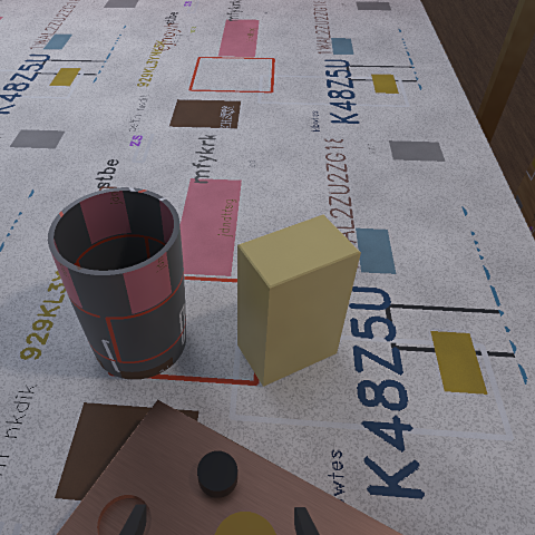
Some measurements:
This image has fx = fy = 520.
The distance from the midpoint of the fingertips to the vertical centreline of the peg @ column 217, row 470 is 51mm.
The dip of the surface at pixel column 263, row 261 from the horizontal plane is 0 degrees.
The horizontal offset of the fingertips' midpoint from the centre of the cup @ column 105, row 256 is 163mm.
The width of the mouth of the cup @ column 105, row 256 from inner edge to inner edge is 62mm.
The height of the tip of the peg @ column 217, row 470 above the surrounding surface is 8mm.
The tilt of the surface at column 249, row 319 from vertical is 0 degrees.
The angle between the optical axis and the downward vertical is 44 degrees.
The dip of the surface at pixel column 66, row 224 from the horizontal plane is 89 degrees.
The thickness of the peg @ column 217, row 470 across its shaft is 19mm.
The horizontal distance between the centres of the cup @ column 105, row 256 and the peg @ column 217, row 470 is 114mm.
